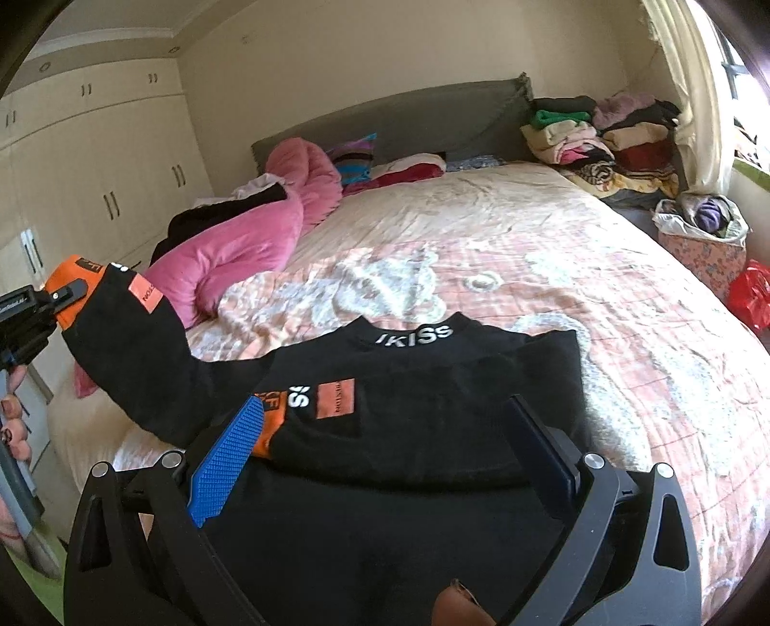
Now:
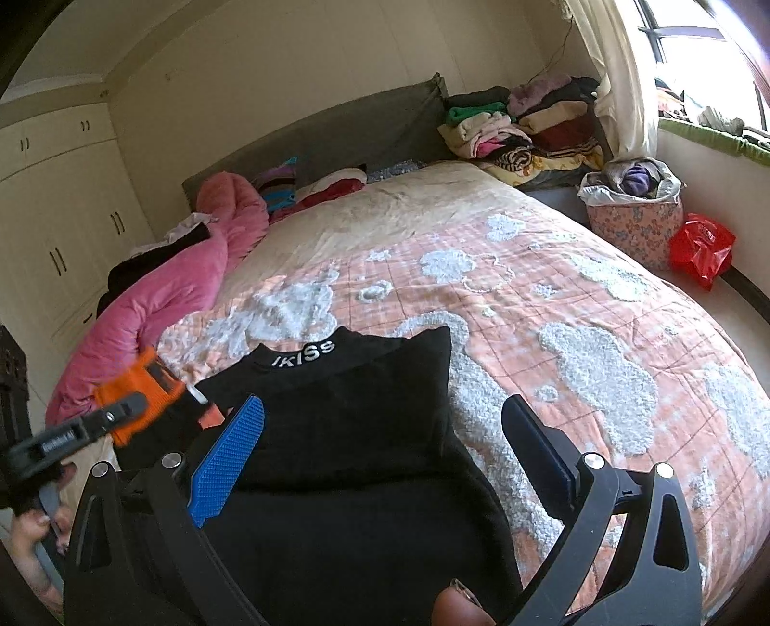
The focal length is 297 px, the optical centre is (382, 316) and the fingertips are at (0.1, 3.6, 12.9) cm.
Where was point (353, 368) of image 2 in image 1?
[479, 359]
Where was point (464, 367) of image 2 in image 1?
[591, 374]
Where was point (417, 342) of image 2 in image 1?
[549, 342]
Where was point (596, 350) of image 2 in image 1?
[697, 376]
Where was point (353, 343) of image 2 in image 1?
[473, 331]
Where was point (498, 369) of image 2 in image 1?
[620, 381]
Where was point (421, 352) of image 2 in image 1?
[554, 353]
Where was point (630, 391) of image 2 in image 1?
[721, 418]
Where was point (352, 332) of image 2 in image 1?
[471, 319]
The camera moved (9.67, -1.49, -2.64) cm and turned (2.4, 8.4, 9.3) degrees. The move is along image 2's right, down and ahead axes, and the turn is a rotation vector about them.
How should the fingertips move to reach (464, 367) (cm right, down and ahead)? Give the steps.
Same point in image 1: (591, 374)
Lens distortion: too large to triangulate
Depth ≈ 29.4 cm
Right of the camera ≈ 8.5 cm
Down from the camera ≈ 5.2 cm
From the fingertips = (right, down, depth) - fingertips = (8.5, 5.2, 29.4) - (0.1, 3.6, 12.9) = (8.4, 1.6, 16.5) cm
Is that point where the fingertips would close? no
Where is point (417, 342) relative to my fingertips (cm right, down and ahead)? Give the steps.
Same point in image 1: (549, 342)
Lens distortion: too large to triangulate
Depth ≈ 32.7 cm
Right of the camera ≈ 4.0 cm
Down from the camera ≈ 2.9 cm
From the fingertips = (right, down, depth) - fingertips = (4.0, 2.9, 32.7) - (0.1, 3.6, 12.9) = (3.9, -0.7, 19.8) cm
Is that point where the fingertips would close? no
